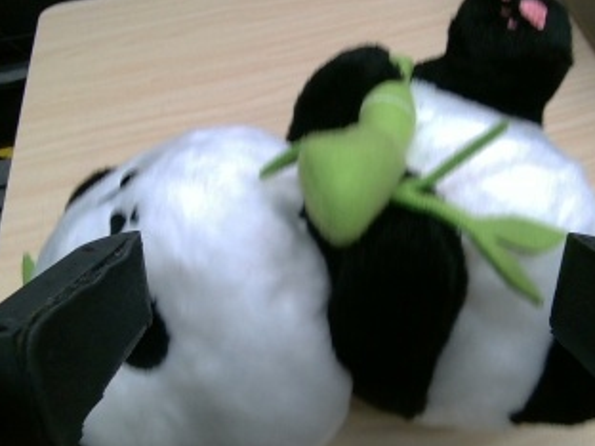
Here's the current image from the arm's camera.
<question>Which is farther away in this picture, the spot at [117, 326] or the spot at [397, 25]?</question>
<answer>The spot at [397, 25] lies farther out.</answer>
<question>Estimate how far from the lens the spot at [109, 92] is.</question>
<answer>I'd estimate 341mm.</answer>
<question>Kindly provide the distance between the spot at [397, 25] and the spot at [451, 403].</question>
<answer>I get 347mm.</answer>
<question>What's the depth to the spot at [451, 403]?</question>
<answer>Around 132mm.</answer>
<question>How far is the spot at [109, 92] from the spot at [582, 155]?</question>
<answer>Roughly 356mm in a straight line.</answer>
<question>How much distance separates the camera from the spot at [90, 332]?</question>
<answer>Roughly 68mm from the viewpoint.</answer>
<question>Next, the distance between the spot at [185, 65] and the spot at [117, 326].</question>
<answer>That's roughly 327mm.</answer>
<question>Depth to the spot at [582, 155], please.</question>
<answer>It's 267mm away.</answer>
